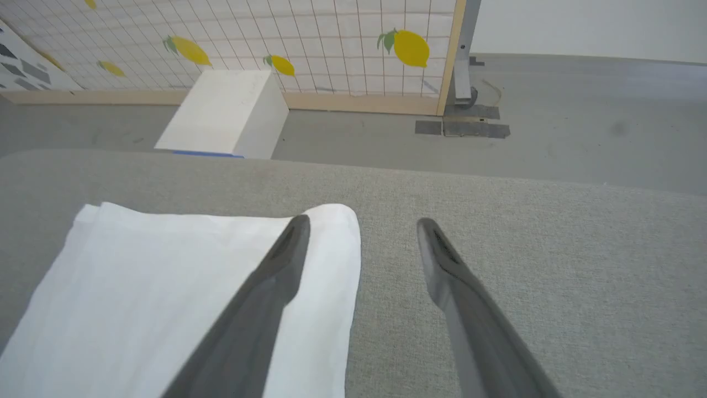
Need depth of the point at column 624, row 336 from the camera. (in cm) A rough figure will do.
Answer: About 18 centimetres.
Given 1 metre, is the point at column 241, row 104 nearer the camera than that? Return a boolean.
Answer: True
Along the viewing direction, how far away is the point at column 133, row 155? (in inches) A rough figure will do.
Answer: About 14 inches.
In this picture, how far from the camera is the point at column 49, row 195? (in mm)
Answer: About 332 millimetres.
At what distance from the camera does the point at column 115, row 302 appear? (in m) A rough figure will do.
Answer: About 0.23 metres.
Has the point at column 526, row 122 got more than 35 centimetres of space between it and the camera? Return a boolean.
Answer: True
